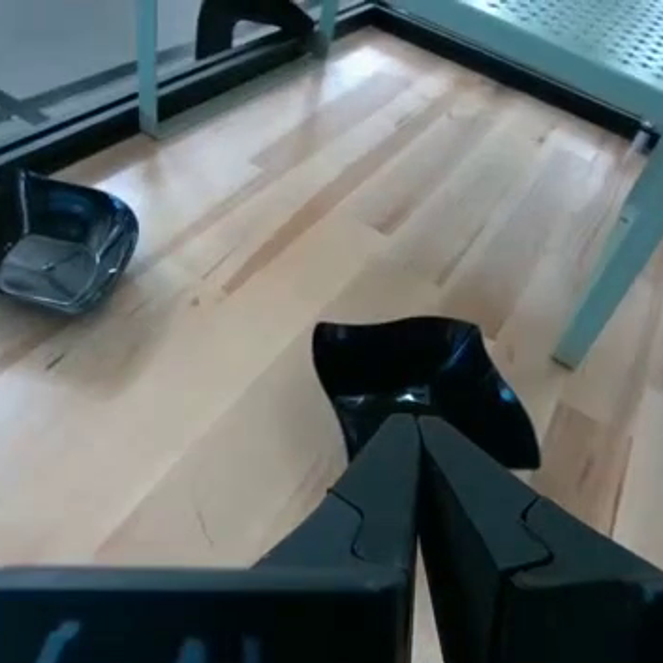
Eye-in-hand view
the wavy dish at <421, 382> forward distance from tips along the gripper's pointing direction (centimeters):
18.7
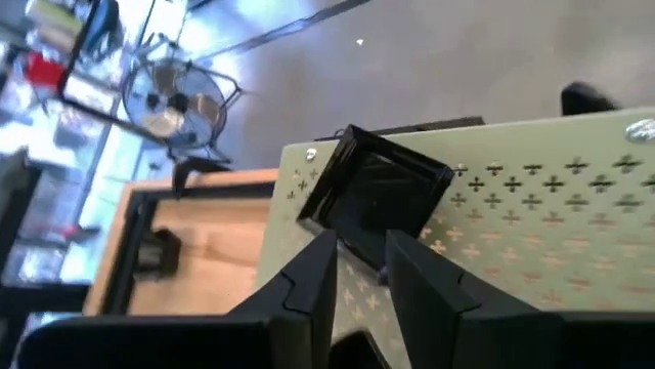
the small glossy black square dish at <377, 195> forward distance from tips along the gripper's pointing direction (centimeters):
6.1
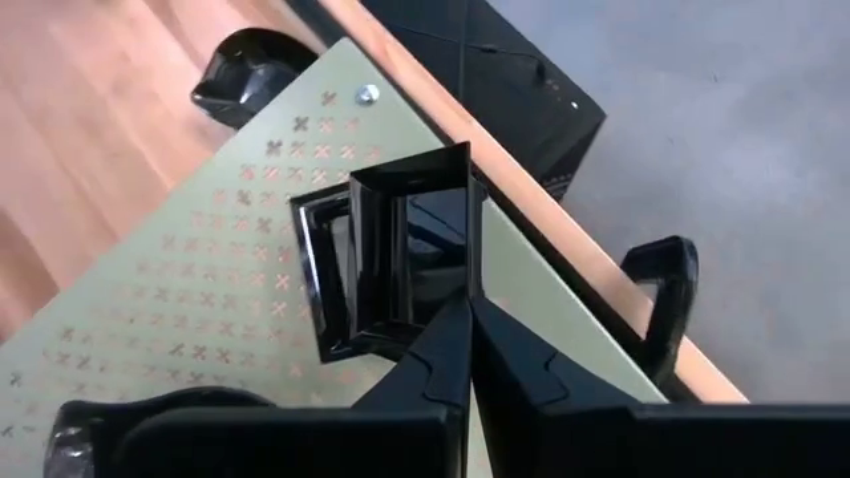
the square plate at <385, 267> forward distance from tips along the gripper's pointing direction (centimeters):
4.3
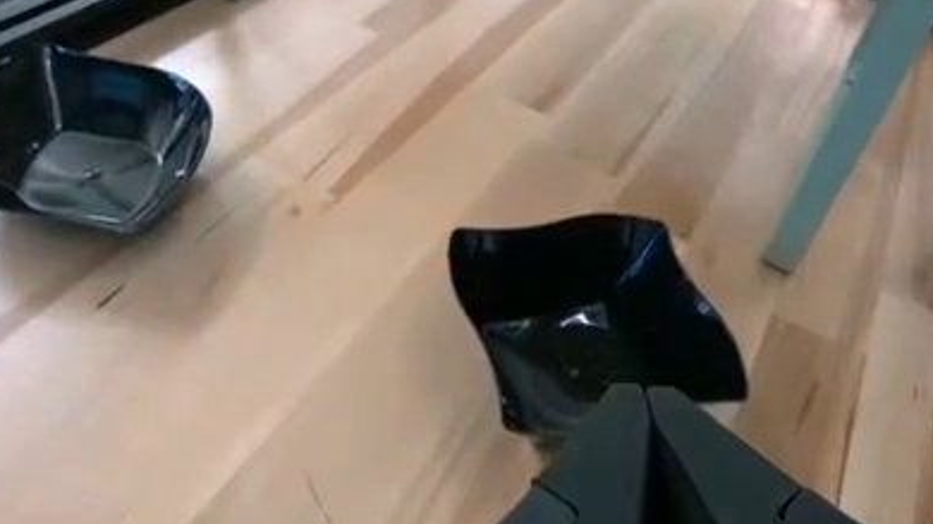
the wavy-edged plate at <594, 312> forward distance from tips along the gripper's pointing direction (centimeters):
18.9
